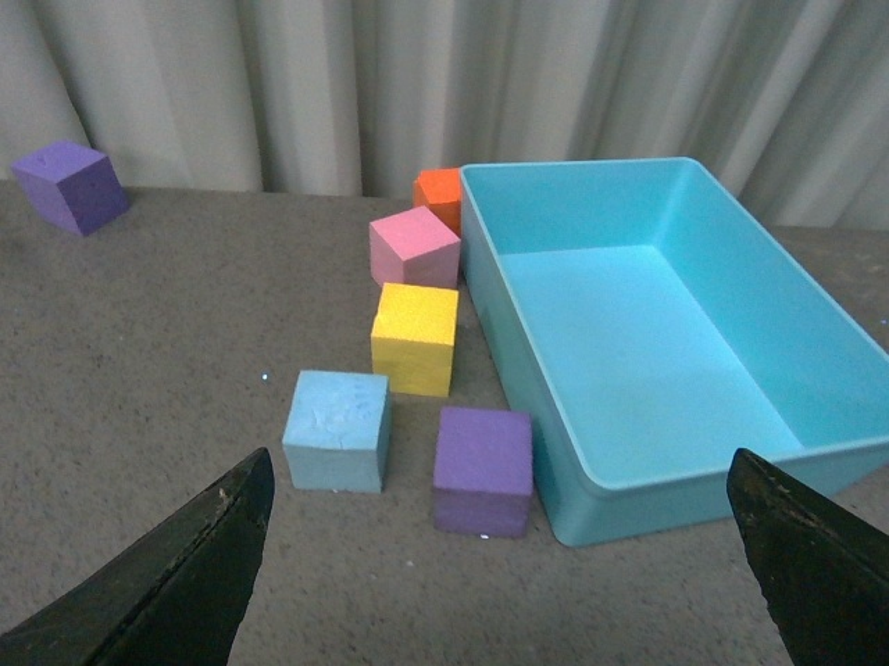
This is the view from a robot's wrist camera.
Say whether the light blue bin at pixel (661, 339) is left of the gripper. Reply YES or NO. NO
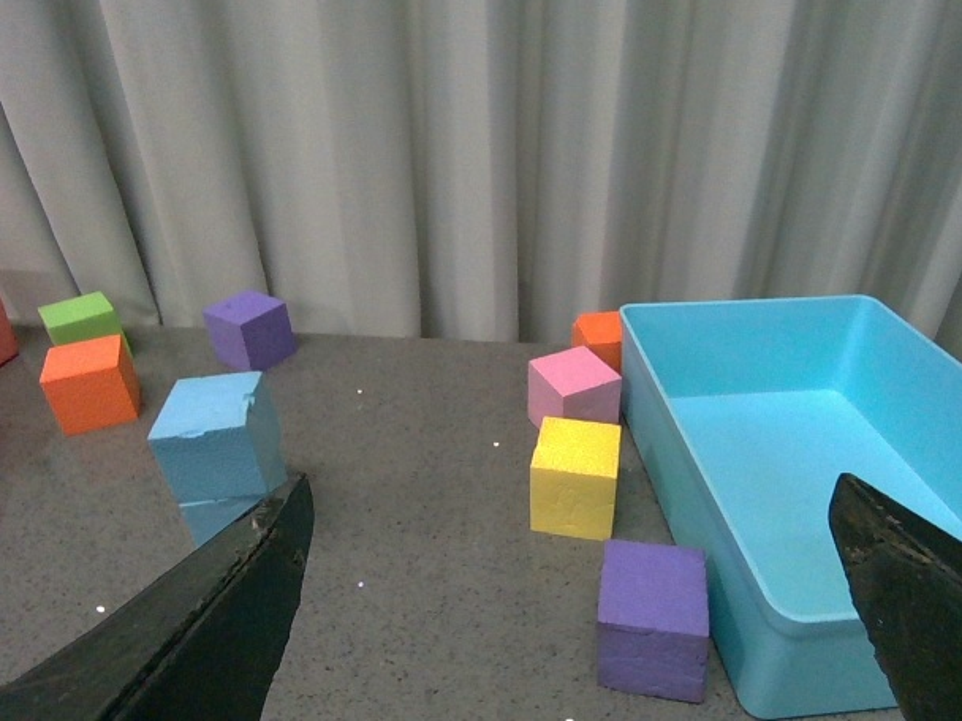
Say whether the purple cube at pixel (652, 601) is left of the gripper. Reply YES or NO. NO
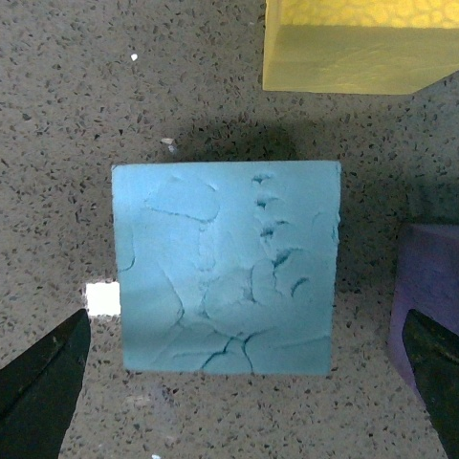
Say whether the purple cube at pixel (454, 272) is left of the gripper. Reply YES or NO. NO
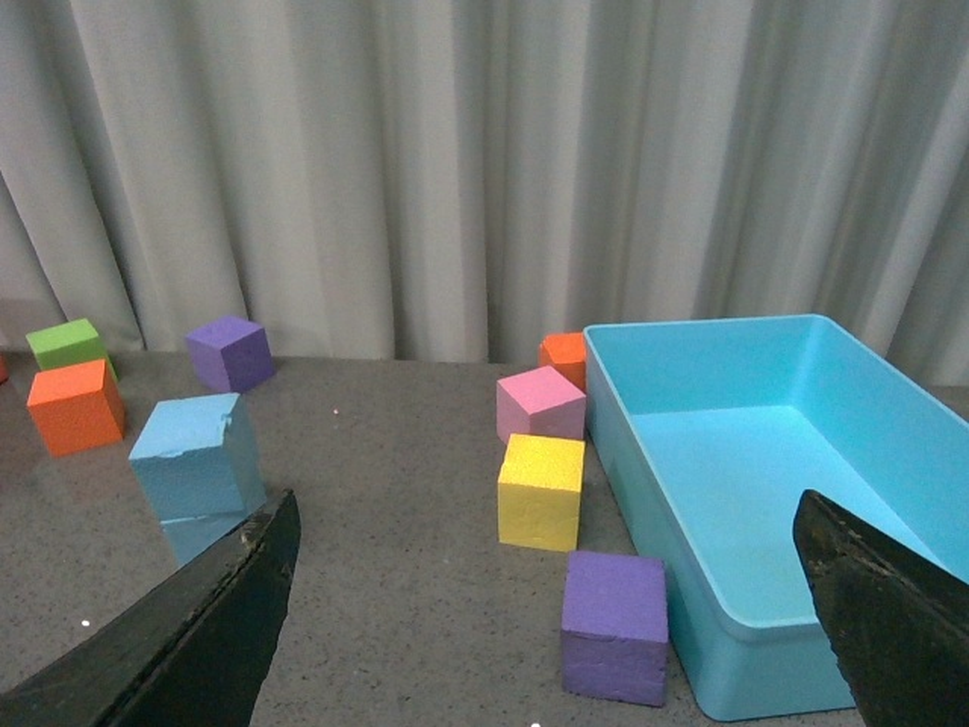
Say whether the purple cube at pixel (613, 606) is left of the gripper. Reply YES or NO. NO
